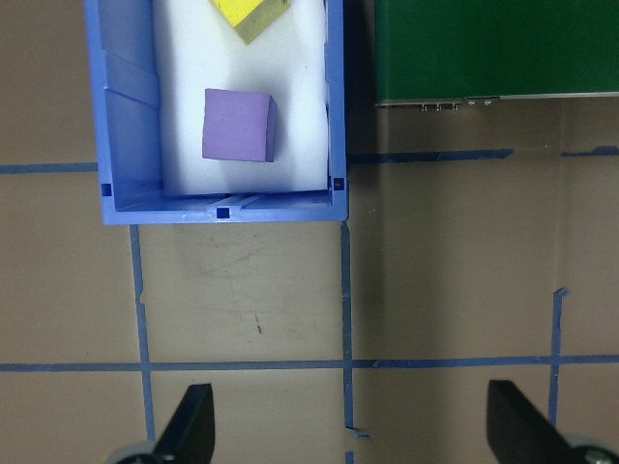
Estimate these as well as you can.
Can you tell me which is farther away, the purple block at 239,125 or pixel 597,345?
It would be pixel 597,345.

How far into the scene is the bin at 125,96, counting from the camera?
Approximately 394 millimeters.

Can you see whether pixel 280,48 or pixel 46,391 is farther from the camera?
Farther: pixel 46,391

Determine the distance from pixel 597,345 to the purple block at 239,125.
I'd say 465 millimeters.

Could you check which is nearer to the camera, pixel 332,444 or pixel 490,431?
Pixel 490,431 is nearer.

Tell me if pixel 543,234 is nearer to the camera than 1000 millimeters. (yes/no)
Yes.

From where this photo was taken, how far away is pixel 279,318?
Its depth is about 526 millimeters.

